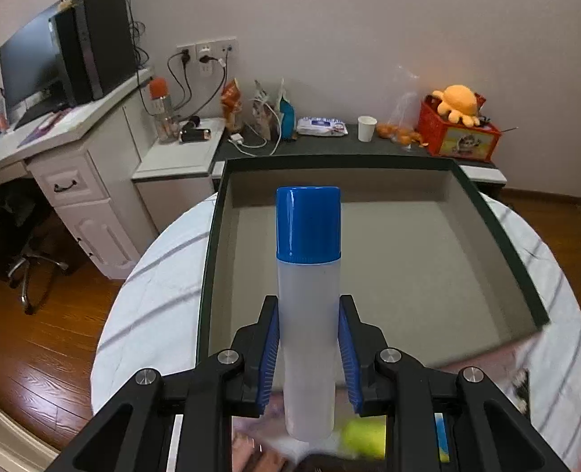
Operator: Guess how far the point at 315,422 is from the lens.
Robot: The picture puts the point at 315,422 at a depth of 10.7 centimetres.
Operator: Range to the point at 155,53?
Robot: The camera sees the point at 155,53 at a depth of 83.8 centimetres.
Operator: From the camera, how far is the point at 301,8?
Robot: The camera is separated from the point at 301,8 by 74.4 centimetres.
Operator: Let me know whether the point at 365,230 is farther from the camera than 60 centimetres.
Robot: No
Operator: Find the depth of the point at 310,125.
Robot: The depth of the point at 310,125 is 103.1 centimetres.
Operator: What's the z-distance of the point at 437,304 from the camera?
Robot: Along the camera's viewing axis, the point at 437,304 is 22.8 centimetres out.
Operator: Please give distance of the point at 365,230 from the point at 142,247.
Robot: The segment joining the point at 365,230 and the point at 142,247 has a length of 92.0 centimetres.
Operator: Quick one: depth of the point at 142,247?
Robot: From the look of it, the point at 142,247 is 94.4 centimetres from the camera.
